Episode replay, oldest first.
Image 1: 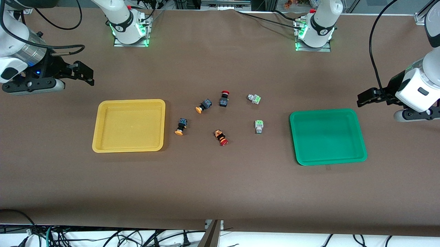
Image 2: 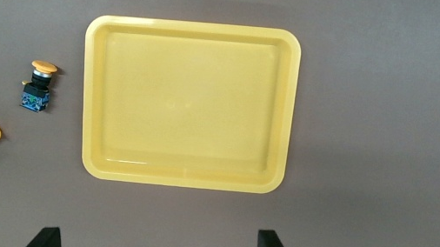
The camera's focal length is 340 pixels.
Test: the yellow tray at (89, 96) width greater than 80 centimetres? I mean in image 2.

No.

